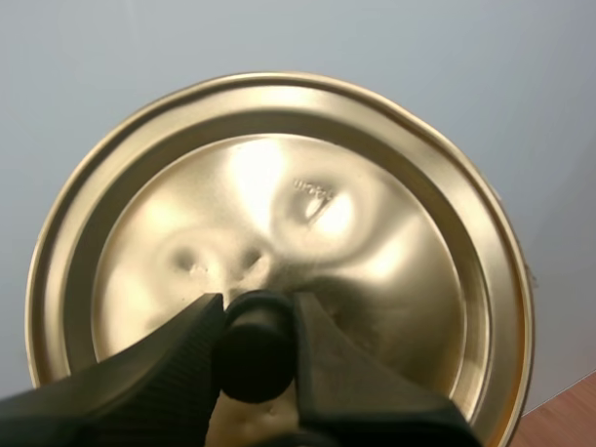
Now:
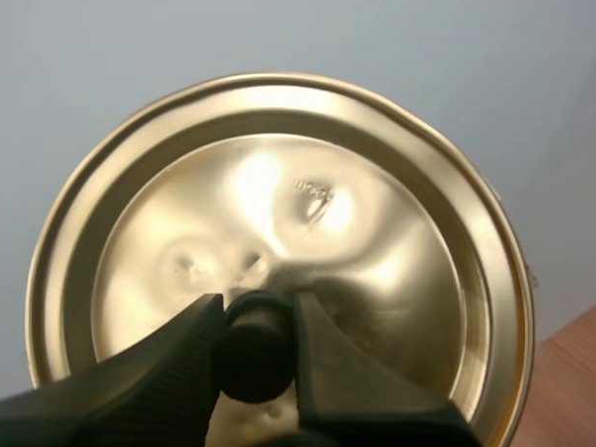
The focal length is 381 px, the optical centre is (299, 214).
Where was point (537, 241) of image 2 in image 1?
[548, 285]
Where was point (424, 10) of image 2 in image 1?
[442, 77]
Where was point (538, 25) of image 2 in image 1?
[544, 91]
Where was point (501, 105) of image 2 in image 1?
[511, 159]
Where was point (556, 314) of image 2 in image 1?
[569, 360]
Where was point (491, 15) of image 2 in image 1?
[500, 82]
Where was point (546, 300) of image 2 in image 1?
[559, 344]
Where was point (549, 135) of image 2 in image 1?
[557, 186]
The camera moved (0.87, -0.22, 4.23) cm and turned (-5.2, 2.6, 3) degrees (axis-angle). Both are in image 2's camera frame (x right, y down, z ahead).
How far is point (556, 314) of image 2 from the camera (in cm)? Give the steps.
Match in image 1: (569, 360)
Lens distortion: small
Corrected for the turn = (569, 360) rotated by (5.2, -2.6, -3) degrees = (543, 305)
Parallax in x = 543 − 556 = -13 px
Pixels from centre = 543 − 299 = 244 px
Depth = (focal length × move right − pixels from centre × move ahead) / parallax = (381 × 0.87 − 244 × 4.23) / (-13) = (331.47 − 1032.12) / (-13) = -700.65 / (-13) = 53.9 cm
